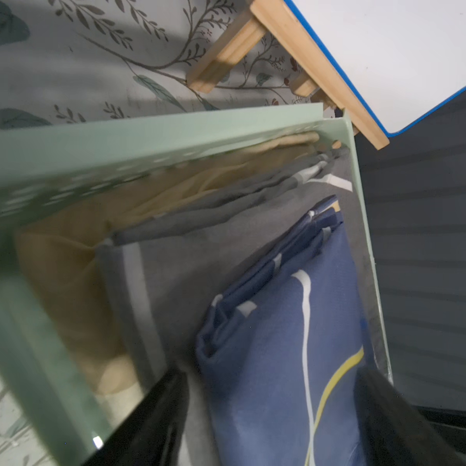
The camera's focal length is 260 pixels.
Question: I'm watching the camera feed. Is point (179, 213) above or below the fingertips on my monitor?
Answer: Above.

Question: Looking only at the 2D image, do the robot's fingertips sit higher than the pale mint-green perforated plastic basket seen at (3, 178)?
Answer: No.

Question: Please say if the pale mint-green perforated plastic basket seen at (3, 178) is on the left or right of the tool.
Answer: Left.

